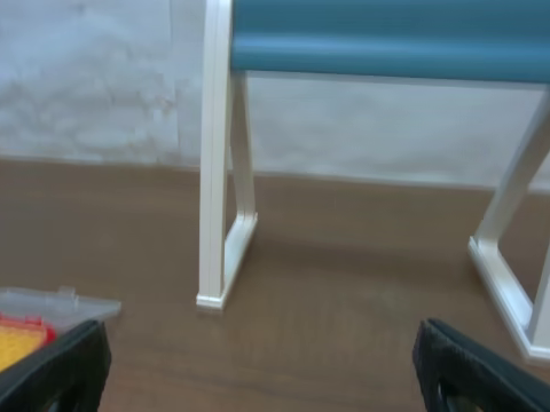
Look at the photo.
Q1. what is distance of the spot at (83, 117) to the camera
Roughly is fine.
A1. 635 millimeters

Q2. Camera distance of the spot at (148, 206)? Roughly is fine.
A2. 527 millimeters

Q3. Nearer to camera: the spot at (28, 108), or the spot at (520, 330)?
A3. the spot at (520, 330)

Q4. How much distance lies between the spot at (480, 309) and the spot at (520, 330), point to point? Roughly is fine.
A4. 42 millimeters

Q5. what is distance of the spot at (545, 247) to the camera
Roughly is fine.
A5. 469 millimeters

